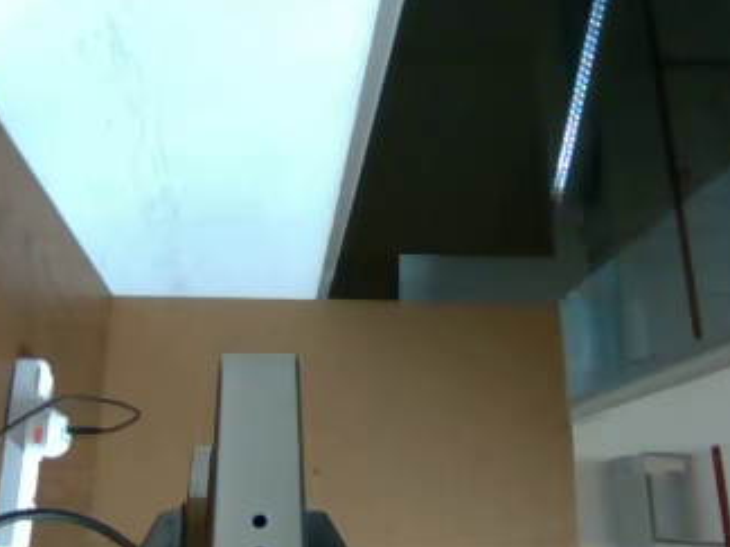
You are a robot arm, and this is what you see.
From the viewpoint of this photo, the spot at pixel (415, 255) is 138.4 cm away.
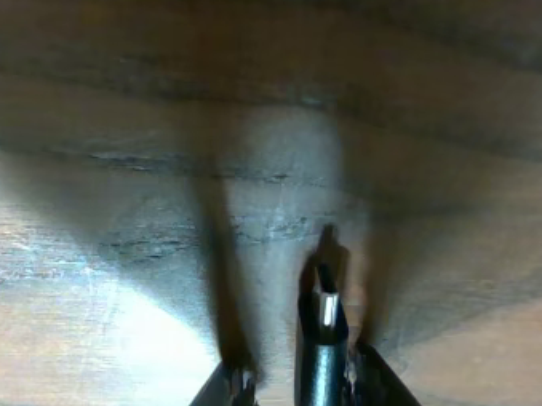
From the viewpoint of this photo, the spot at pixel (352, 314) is 8.3 cm away.
